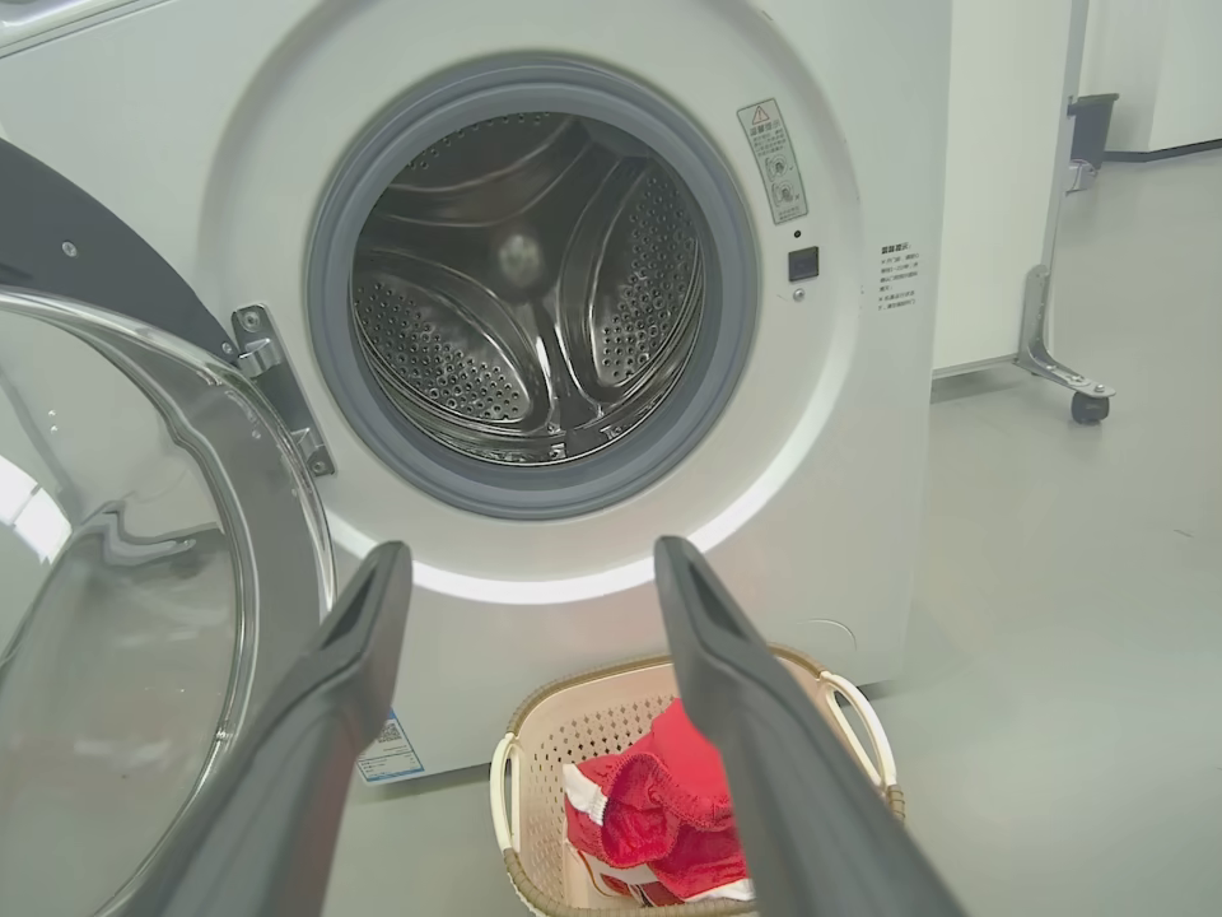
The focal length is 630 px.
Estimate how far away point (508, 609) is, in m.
0.514
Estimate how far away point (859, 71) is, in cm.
35.2
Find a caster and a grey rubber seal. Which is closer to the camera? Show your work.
Caster: pixel (1090, 409), depth ≈ 92.4 cm
Grey rubber seal: pixel (497, 87), depth ≈ 36.3 cm
Comparison: 36.3 < 92.4
Answer: grey rubber seal
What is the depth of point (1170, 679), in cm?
54.0
